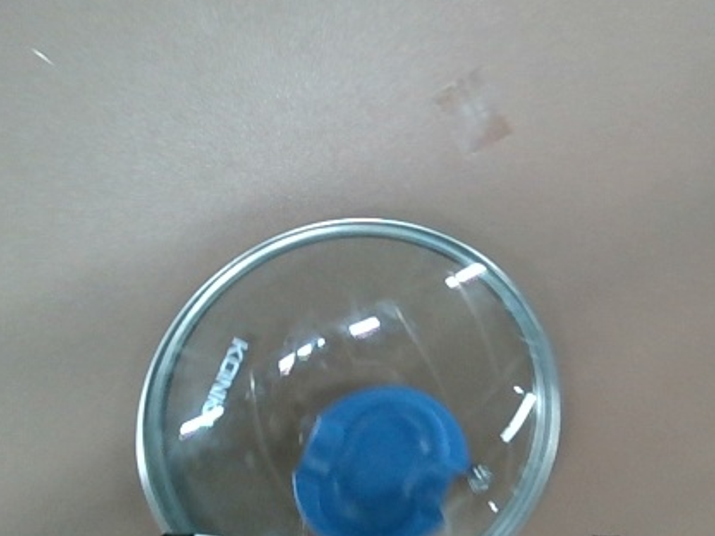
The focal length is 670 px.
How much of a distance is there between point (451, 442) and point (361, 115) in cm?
13.3

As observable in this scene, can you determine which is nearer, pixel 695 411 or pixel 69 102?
pixel 69 102

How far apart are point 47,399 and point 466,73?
0.210 metres

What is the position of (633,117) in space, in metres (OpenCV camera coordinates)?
(0.122, -0.067, 0.285)

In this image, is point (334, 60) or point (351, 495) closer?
point (351, 495)

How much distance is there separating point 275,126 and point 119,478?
6.05 inches

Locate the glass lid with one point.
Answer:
(226, 447)

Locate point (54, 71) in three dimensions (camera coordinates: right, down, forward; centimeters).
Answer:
(-10.9, -7.1, 25.9)

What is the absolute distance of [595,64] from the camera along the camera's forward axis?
28.1 cm

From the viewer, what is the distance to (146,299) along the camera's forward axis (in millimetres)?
270

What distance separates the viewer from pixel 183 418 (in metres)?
0.275

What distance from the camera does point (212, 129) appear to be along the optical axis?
0.876 feet

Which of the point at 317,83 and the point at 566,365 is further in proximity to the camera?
the point at 566,365

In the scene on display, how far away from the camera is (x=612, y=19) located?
280mm

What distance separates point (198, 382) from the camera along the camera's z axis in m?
0.275

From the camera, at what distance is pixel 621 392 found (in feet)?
0.971

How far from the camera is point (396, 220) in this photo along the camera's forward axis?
0.277 metres

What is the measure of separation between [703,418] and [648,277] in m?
0.077
